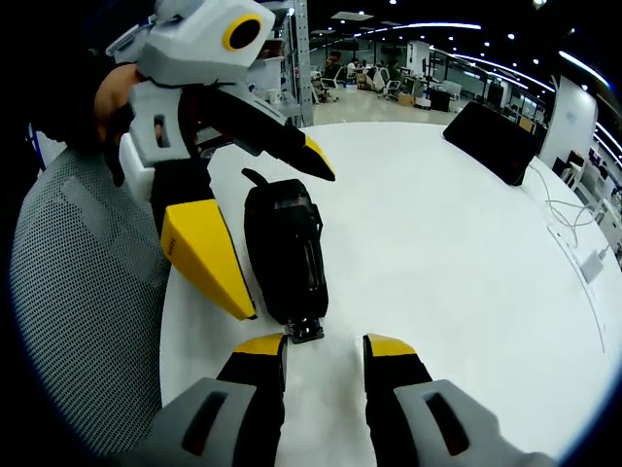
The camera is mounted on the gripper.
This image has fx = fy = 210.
I'd like the distance from the camera to the black case at <286, 248>.
Options: 16.9cm | 11.9cm
11.9cm
At what distance from the camera does the spot at pixel <388, 342> appear?
Options: 9.3cm | 19.6cm | 4.4cm
9.3cm
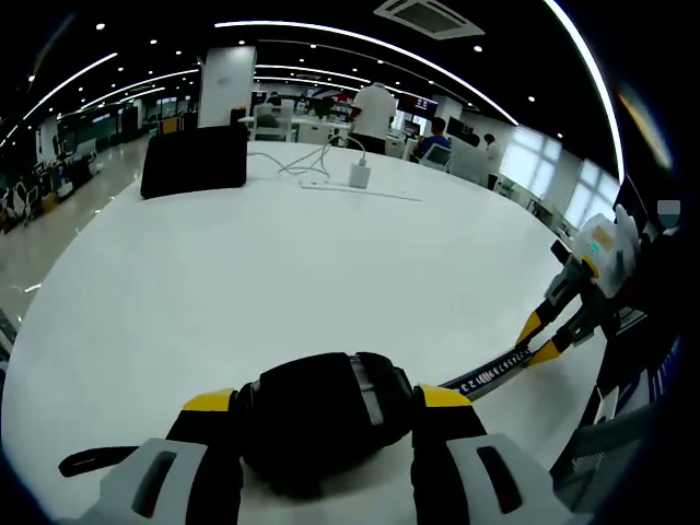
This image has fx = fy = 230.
I'd like the distance from the camera to the spot at pixel <281, 276>.
Options: 7.5cm | 13.2cm | 23.3cm
23.3cm
At what distance from the camera does the blade at <492, 375> appear?
Options: 17.3cm | 11.8cm
17.3cm
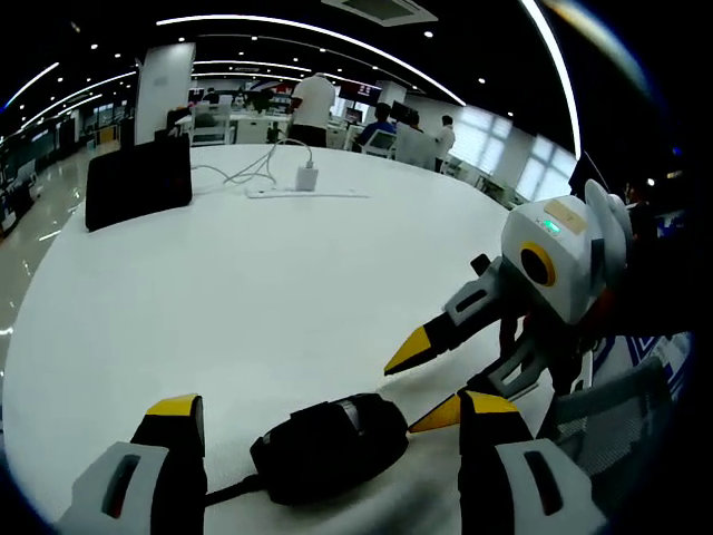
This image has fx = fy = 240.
I'd like the distance from the camera to the black tape measure at <328, 445>.
Options: 8.1cm | 13.8cm
8.1cm
At what distance from the camera does the spot at pixel <284, 419> appear?
Options: 15.5cm | 7.9cm | 4.1cm
15.5cm
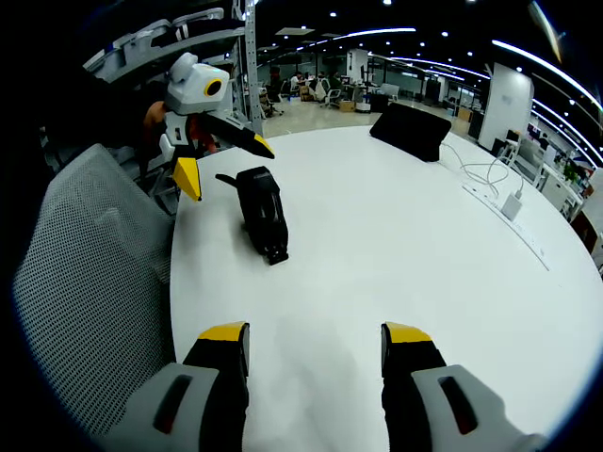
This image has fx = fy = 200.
I'd like the distance from the camera to the spot at pixel <399, 166>.
Options: 162.8cm | 81.6cm | 20.5cm | 40.9cm
40.9cm
At what distance from the camera does the spot at pixel <480, 263> appear?
Options: 11.6cm | 70.7cm | 21.2cm | 38.7cm
21.2cm
